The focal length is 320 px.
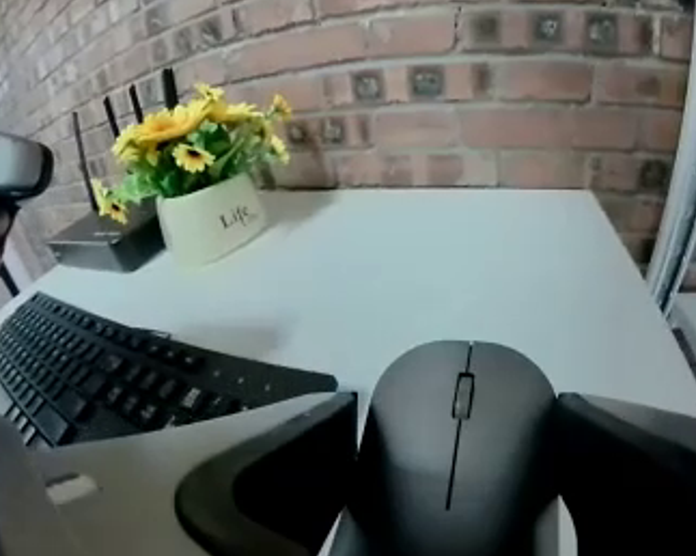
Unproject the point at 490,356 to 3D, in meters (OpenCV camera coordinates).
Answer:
(0.043, 0.026, 0.094)

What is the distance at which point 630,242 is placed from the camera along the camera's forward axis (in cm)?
34.4

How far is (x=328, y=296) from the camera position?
28.1 cm

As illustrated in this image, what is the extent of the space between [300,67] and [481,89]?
0.831 ft

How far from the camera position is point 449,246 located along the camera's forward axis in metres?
0.30

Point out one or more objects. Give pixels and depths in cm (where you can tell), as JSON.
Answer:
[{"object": "rounded black wireless mouse", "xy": [453, 524], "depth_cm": 6.8}, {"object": "flat black keyboard", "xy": [117, 367]}, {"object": "white desk", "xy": [406, 261], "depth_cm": 29.7}]

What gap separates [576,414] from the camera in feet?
0.23

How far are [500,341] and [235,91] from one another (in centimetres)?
52.0

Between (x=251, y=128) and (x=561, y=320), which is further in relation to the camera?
(x=251, y=128)

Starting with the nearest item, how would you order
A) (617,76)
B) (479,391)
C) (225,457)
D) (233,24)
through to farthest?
(225,457) → (479,391) → (617,76) → (233,24)

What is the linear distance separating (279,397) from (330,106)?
393 mm

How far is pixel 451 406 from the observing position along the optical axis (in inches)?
3.42

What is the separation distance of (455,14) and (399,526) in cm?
44.0

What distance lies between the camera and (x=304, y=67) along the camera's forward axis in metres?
0.41

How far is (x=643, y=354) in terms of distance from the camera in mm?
147

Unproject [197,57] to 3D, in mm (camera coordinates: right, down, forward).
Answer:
(-270, -346, 472)

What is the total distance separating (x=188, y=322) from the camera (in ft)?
0.96

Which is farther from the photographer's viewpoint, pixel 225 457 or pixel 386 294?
pixel 386 294
